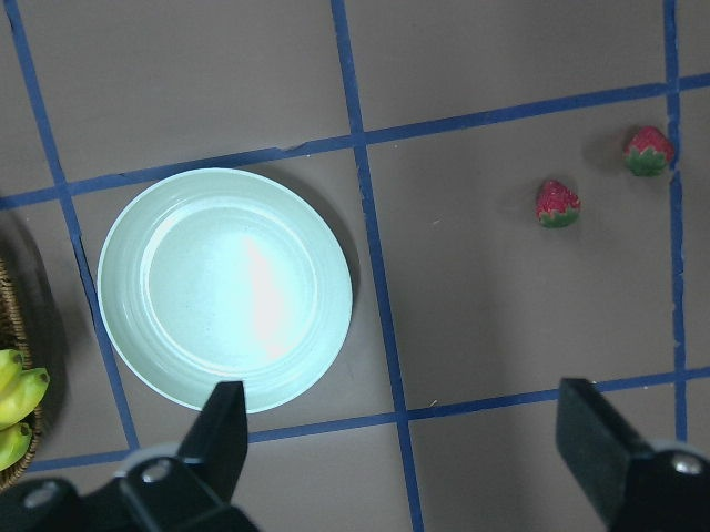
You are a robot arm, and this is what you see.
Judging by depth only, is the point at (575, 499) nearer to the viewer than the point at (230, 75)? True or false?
False.

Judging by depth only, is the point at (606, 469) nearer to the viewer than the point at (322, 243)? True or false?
True.

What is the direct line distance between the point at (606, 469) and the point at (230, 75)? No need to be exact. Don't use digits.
Thirty-seven centimetres.

